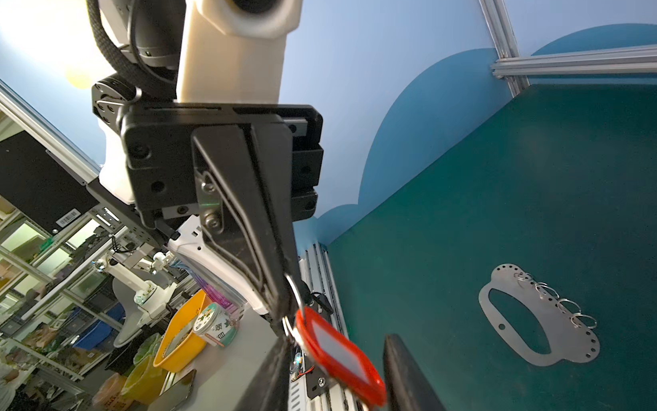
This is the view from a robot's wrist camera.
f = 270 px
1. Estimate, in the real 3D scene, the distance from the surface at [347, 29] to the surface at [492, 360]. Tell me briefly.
Just about 26.9 inches.
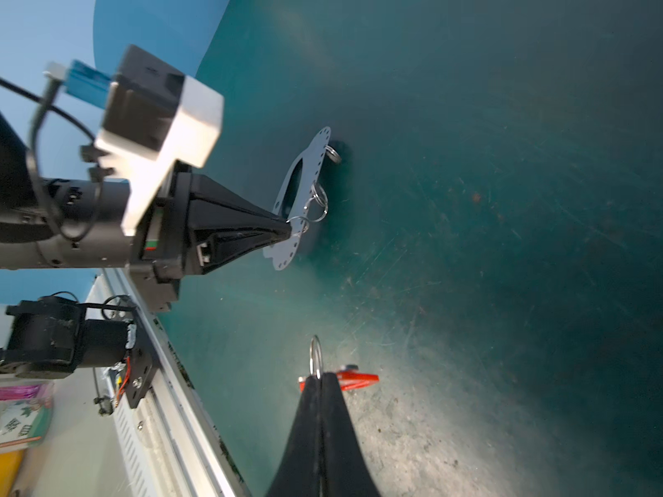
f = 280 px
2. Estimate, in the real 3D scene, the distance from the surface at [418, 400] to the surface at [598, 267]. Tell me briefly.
Just about 5.0 inches.
